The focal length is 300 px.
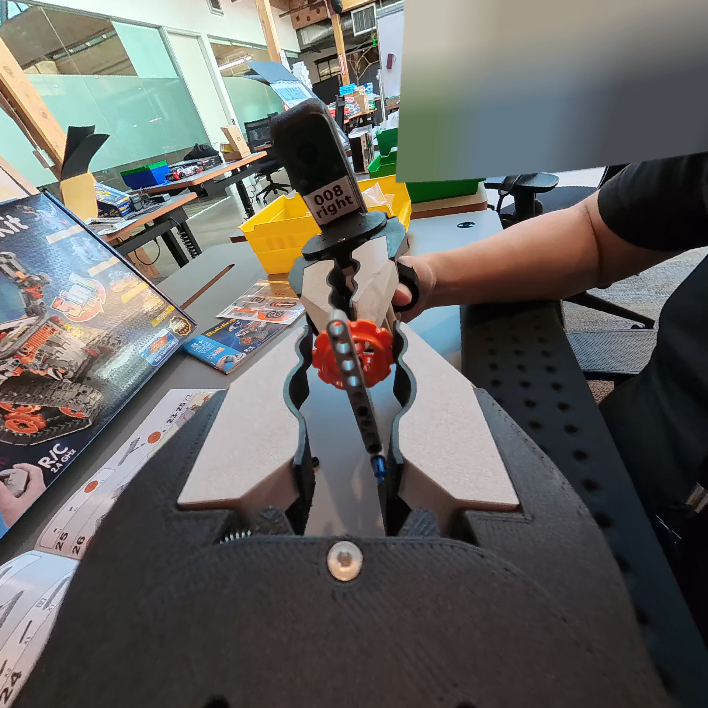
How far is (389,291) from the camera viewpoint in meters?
0.170

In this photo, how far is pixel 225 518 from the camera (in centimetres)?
6.0

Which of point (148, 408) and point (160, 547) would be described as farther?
point (148, 408)

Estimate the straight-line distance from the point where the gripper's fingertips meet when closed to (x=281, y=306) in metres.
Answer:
0.367

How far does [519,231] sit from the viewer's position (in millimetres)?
319

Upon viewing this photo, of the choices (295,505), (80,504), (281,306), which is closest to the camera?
(295,505)

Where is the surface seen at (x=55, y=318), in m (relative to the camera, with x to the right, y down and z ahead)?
(-0.319, -0.038, 0.317)

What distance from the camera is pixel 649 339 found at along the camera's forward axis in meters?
0.417

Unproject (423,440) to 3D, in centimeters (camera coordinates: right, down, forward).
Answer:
(1.8, 2.2, 7.6)

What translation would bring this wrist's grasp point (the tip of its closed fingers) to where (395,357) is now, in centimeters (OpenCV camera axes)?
(1.9, 1.6, -2.2)

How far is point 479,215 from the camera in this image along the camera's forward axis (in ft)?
2.065

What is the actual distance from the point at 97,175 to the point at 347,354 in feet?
17.468

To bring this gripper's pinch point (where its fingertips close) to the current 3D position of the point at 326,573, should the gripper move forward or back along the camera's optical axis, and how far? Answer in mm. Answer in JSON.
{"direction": "back", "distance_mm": 104}

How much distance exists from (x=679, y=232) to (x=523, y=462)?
1.111 ft

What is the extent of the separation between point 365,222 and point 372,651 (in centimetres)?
24.1

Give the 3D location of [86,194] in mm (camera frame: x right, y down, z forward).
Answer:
(-1422, -849, 1582)

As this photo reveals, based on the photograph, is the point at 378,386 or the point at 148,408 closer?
the point at 378,386

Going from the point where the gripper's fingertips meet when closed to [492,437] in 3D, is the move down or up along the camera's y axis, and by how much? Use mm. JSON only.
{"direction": "down", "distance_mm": 36}

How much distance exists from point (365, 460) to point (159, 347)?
321 mm

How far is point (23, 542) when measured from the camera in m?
0.261

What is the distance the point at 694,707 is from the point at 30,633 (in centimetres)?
35.4

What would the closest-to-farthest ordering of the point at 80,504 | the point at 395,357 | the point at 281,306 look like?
the point at 395,357, the point at 80,504, the point at 281,306

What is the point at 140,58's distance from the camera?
427.4cm

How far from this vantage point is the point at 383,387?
0.317 m

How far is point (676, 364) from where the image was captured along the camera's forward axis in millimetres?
206

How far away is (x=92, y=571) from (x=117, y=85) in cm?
616.4

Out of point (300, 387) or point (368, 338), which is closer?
point (300, 387)
